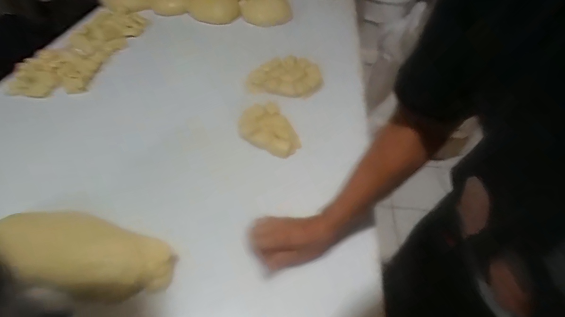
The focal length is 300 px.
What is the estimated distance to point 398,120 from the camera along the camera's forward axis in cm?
45.0

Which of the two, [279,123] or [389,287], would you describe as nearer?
[389,287]

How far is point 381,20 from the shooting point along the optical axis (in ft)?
5.198

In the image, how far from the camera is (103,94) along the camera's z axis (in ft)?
3.041

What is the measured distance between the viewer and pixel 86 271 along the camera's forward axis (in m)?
0.424

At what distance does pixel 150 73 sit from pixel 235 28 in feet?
1.205

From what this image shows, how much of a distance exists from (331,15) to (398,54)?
0.396 metres

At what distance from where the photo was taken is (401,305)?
46.8 centimetres

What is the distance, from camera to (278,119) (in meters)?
0.741

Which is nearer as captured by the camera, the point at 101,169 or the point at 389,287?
the point at 389,287

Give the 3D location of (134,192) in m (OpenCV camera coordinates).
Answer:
(-0.471, 0.108, 0.942)

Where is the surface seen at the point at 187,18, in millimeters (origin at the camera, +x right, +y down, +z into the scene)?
(-368, -544, 1147)

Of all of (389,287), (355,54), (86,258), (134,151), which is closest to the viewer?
(86,258)

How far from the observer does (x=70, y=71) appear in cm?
83.4

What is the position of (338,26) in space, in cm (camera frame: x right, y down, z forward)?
(26.5, -63.4, 141.4)

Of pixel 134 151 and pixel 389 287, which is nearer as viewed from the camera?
pixel 389 287

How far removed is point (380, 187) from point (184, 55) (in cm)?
98.4

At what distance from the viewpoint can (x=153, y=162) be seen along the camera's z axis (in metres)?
1.013

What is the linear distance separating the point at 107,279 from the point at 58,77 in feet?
2.181

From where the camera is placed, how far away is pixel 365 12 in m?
1.494

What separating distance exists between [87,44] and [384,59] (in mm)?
1251

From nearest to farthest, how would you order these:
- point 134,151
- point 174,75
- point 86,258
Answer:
point 86,258, point 134,151, point 174,75

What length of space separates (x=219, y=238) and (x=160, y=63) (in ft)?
2.380
